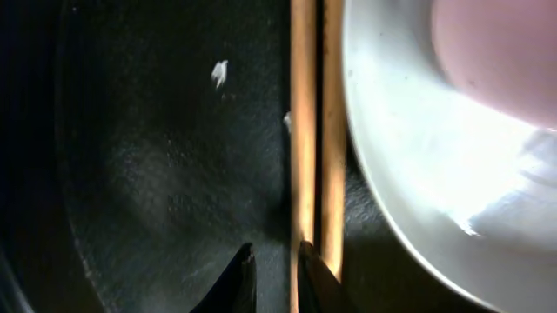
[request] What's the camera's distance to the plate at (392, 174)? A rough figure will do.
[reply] Maybe 86 mm.
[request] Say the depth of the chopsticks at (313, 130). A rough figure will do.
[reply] It's about 90 mm away.
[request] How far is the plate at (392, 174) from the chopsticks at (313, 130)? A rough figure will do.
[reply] It comes to 27 mm.
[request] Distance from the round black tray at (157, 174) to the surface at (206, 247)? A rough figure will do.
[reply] 33 mm or so.
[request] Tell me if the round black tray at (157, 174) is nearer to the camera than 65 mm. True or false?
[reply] False
